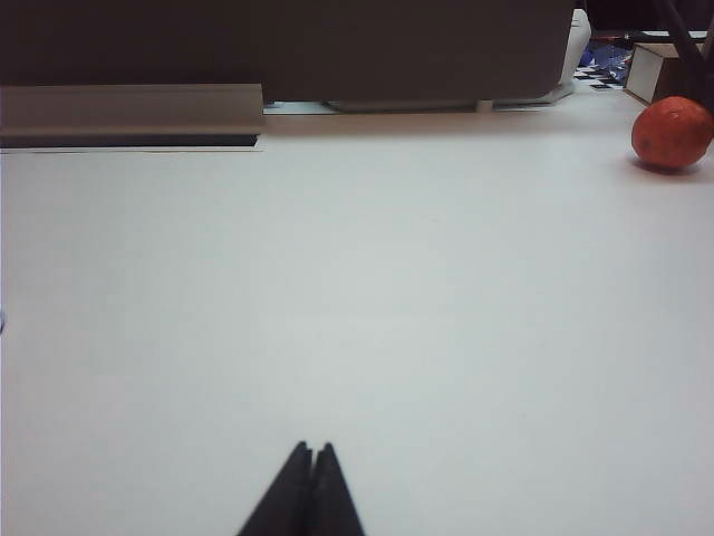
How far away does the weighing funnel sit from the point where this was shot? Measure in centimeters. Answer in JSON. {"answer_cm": null}
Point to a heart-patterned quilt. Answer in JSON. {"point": null}
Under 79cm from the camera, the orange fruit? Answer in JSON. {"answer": true}
